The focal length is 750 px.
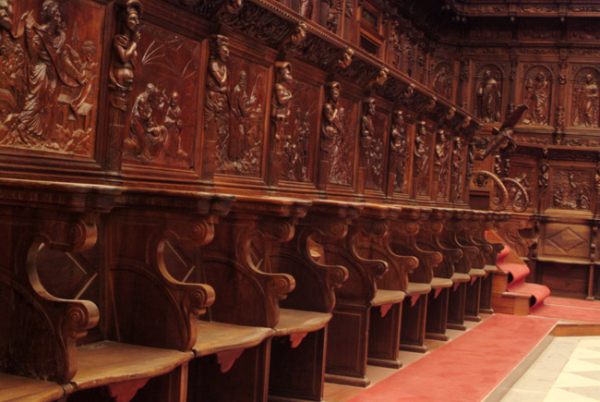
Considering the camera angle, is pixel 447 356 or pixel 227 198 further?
pixel 447 356

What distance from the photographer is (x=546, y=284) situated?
12367 mm

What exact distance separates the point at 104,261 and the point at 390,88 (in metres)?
3.55

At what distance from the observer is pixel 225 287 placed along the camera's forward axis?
3.40 metres

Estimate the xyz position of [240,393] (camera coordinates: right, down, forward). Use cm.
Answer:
(-27, 88, 343)

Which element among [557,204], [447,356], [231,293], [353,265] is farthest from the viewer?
[557,204]

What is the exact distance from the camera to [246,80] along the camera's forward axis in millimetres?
4055

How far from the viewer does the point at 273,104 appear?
4.27 meters

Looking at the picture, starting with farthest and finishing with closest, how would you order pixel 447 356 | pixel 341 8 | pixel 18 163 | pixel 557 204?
1. pixel 557 204
2. pixel 341 8
3. pixel 447 356
4. pixel 18 163

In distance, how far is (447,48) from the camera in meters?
13.9

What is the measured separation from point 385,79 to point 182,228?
308 cm

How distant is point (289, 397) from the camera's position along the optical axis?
4.01 m

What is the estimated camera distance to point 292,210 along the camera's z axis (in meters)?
3.40

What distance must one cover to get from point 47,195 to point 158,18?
138 cm

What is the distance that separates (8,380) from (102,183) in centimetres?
94

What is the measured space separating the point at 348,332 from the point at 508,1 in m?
10.3

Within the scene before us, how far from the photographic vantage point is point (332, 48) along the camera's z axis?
4.73 m

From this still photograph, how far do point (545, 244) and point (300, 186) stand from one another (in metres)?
8.75

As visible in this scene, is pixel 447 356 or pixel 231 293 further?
pixel 447 356

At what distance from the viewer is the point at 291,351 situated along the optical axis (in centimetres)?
404

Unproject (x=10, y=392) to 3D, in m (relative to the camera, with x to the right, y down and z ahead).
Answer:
(-0.80, 0.53, 2.06)

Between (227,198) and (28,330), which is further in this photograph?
(227,198)

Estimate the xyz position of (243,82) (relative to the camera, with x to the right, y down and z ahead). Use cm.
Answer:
(-31, -64, 404)
